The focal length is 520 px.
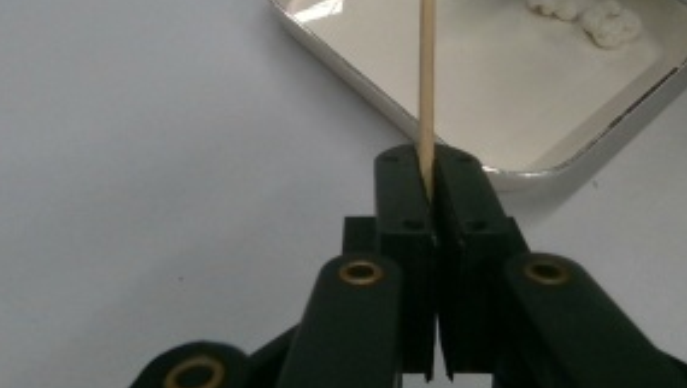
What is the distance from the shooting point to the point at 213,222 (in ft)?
0.542

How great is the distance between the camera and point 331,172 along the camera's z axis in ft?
0.586

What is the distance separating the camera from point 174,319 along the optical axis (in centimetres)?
14.8

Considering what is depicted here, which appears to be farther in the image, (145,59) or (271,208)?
(145,59)

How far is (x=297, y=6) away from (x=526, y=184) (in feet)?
0.420

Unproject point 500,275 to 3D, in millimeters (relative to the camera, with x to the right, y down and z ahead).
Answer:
(21, 11, 70)

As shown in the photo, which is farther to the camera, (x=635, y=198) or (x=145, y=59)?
(x=145, y=59)

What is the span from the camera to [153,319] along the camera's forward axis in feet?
0.482

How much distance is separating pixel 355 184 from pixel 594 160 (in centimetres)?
8.9

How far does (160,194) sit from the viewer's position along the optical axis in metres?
0.170

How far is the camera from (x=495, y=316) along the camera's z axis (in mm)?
73

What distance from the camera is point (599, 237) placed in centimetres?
16.9

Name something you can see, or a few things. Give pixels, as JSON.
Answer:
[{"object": "thin wooden stick", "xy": [430, 15]}]

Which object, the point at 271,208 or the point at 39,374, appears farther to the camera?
the point at 271,208

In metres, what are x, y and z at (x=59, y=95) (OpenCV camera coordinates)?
(-0.104, -0.036, 0.192)

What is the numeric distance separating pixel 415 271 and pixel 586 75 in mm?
173

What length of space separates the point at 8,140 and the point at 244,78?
0.271 ft

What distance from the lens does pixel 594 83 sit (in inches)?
8.20
